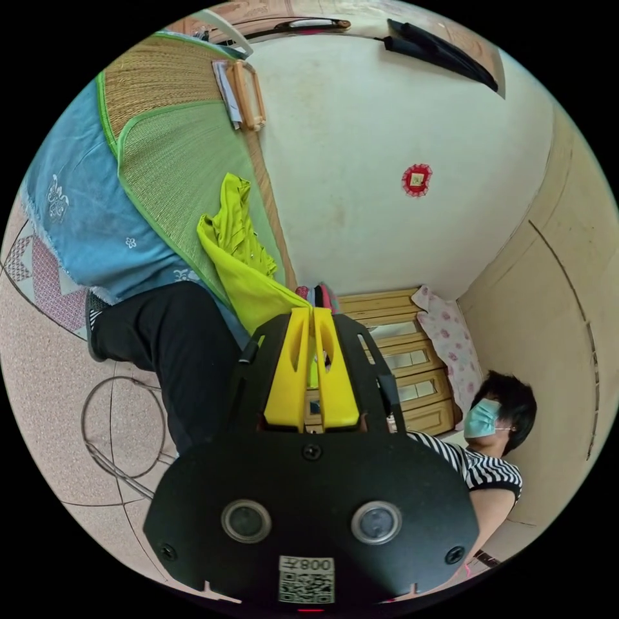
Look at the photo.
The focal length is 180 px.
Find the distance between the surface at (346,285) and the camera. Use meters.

about 2.828 meters

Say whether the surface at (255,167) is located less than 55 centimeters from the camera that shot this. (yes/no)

no

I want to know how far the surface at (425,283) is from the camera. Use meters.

about 2.808 meters

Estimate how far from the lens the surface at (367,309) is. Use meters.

about 2.820 meters

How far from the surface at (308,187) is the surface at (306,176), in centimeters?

about 10.8 centimeters

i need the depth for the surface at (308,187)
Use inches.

about 57.2 inches

